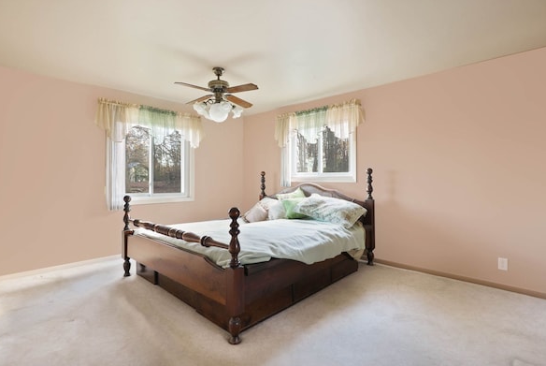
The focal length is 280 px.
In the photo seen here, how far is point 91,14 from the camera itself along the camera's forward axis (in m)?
2.14

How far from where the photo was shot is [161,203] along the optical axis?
4.49 metres

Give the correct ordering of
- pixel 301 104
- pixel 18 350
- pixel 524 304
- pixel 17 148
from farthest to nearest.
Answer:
pixel 301 104 → pixel 17 148 → pixel 524 304 → pixel 18 350

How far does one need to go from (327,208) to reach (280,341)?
198 centimetres

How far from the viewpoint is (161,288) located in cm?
297

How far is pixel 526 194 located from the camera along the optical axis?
2.85 m

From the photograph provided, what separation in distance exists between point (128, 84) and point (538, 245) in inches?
203

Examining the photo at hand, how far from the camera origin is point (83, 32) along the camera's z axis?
240 centimetres

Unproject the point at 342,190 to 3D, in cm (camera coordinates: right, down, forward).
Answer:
(107, 11, 426)

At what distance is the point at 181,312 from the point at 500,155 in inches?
142

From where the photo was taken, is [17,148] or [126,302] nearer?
[126,302]

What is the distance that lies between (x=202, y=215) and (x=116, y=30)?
10.8 ft

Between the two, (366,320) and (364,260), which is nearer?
(366,320)

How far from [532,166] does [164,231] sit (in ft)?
12.4

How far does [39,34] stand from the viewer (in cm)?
244

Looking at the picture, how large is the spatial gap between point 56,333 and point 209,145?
3.55 meters

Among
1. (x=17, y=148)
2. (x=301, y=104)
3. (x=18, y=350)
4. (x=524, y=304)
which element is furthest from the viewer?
(x=301, y=104)

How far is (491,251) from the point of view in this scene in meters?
3.07

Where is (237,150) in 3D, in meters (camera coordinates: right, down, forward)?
(-0.71, -0.67, 5.62)

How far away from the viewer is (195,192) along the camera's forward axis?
16.2 feet

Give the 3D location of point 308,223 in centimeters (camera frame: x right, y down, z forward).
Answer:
(45, 51, 357)

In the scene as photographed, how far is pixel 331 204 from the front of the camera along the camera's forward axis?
3796 mm

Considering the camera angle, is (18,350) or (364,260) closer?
(18,350)
